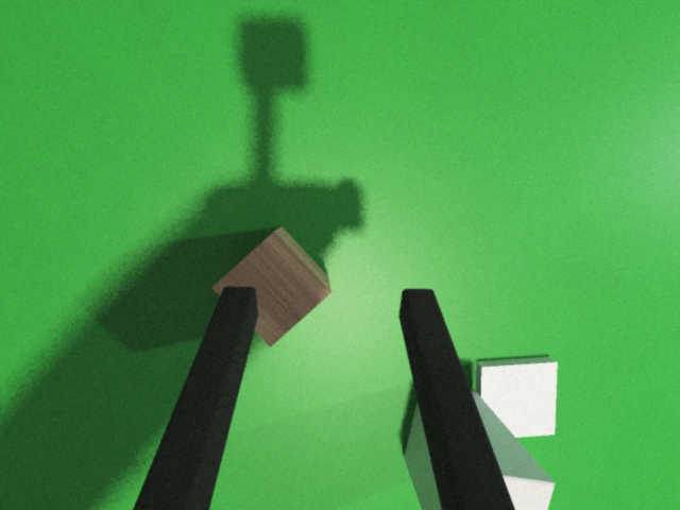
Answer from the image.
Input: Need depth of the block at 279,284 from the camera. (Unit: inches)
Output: approximately 8.5 in
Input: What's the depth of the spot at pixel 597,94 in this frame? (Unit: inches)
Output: approximately 10.2 in
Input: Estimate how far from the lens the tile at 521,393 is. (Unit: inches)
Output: approximately 10.8 in
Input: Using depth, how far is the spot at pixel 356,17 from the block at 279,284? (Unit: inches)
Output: approximately 6.9 in
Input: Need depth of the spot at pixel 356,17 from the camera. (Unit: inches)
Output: approximately 9.6 in
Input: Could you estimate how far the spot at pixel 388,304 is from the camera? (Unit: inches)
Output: approximately 10.6 in
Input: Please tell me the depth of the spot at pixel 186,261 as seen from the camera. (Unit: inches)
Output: approximately 10.1 in
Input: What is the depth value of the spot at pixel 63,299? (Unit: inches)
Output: approximately 10.0 in
